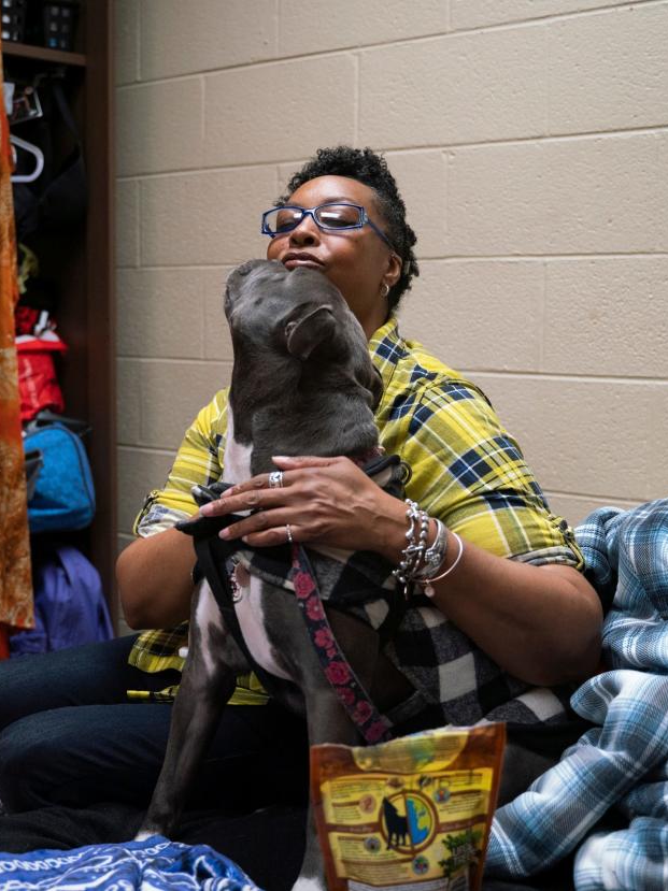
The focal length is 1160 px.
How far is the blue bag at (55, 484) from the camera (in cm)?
308.4
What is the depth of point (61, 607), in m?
3.078
